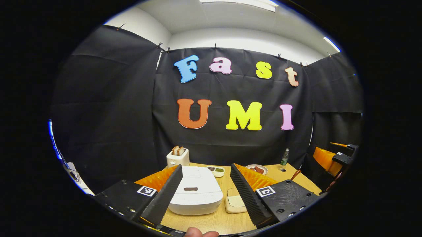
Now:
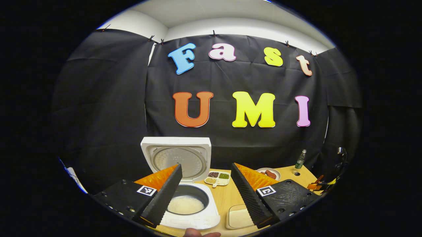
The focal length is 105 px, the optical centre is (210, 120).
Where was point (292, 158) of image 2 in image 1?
[278, 158]
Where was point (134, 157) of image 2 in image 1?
[139, 153]
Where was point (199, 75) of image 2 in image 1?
[200, 85]
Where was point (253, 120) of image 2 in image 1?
[243, 124]
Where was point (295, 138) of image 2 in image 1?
[280, 140]
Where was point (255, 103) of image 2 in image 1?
[245, 110]
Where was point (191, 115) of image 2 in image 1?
[192, 118]
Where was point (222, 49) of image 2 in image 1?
[220, 63]
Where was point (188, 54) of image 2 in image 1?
[191, 65]
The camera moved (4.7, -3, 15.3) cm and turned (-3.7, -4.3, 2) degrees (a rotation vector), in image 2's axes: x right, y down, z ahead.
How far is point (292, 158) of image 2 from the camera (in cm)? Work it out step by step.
Match in image 1: (278, 158)
Lens distortion: too large to triangulate
Estimated depth ~ 63.7 cm
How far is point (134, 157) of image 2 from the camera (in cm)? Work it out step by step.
Match in image 1: (139, 153)
Lens distortion: too large to triangulate
Estimated depth ~ 60.9 cm
